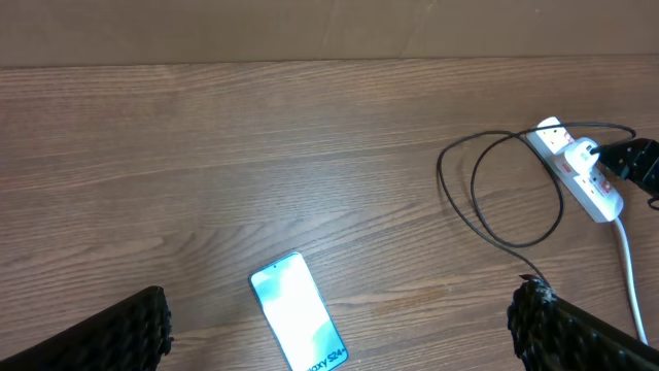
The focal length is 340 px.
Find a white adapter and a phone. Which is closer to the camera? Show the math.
White adapter: at (563, 150), depth: about 56.3 cm
Phone: at (284, 288), depth: about 44.7 cm
Comparison: 44.7 < 56.3
Closer to the camera: phone
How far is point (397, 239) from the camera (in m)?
0.507
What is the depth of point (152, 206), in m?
0.444
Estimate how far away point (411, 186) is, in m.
0.534
